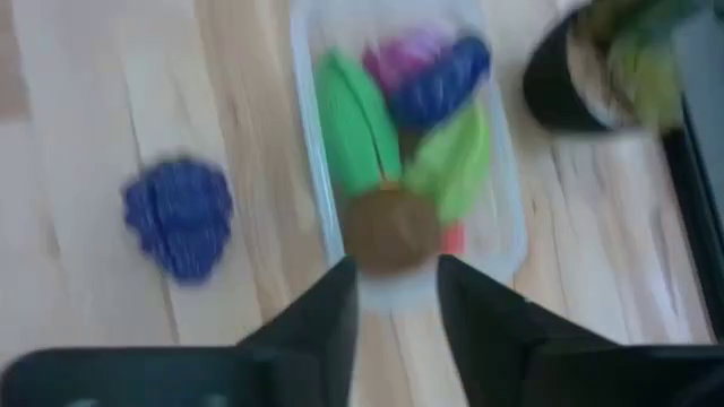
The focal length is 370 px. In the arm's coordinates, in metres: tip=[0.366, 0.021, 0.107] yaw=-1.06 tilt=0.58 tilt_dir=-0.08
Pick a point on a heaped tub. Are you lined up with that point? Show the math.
Heaped tub: at (347, 24)
Where the gripper would land: (311, 257)
Gap right in the picture ≈ 0.023 m
Gap up in the picture ≈ 0.161 m
Picture right, in the arm's axes = (cos(yaw), sin(yaw)) = (cos(-1.06), sin(-1.06)) = (0.489, -0.872)
Picture up, in the arm's axes = (-sin(yaw), cos(yaw)) = (0.872, 0.489)
Move = gap right · picture right + gap up · picture up = 0.023 · (0.489, -0.872) + 0.161 · (0.872, 0.489) = (0.152, 0.059) m
Target = tip + move = (0.366, 0.021) + (0.152, 0.059) = (0.518, 0.080) m
Length of the move = √(0.152² + 0.059²) = 0.163 m
Lined up (within 0.02 m)? 0.163 ≥ 0.02, so no
